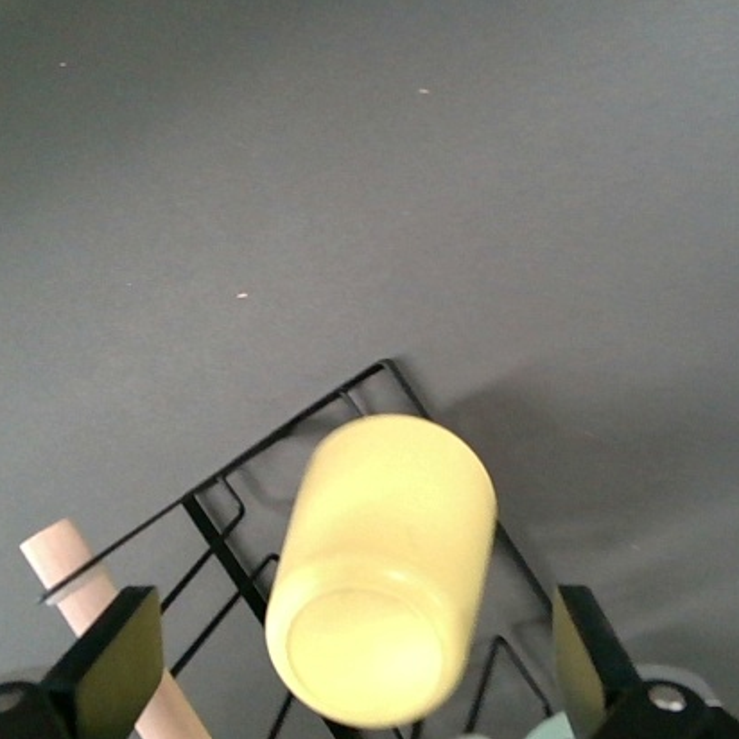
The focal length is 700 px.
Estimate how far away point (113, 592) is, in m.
0.185
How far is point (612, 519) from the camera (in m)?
0.326
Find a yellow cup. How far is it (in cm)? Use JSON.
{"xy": [373, 607], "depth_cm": 18.9}
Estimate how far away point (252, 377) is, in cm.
35.0
